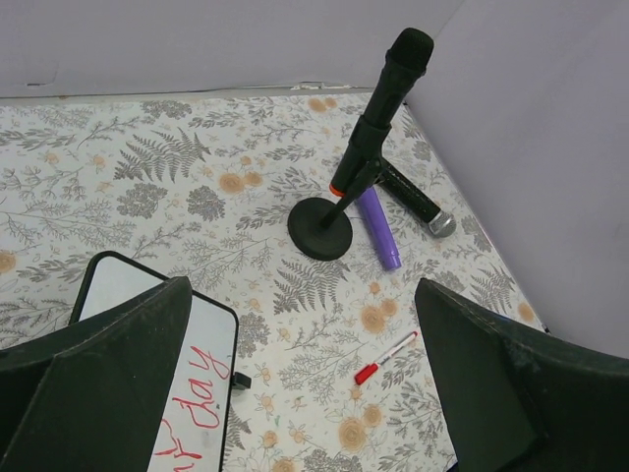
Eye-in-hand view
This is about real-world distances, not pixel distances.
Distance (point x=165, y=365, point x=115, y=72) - 61.6 centimetres
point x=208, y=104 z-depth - 68.0 centimetres
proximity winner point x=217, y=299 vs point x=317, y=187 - point x=217, y=299
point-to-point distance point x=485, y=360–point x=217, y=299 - 46.6 centimetres
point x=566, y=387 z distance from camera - 6.4 centimetres
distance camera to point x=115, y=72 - 59.7 centimetres
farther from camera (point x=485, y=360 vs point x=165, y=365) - point x=165, y=365
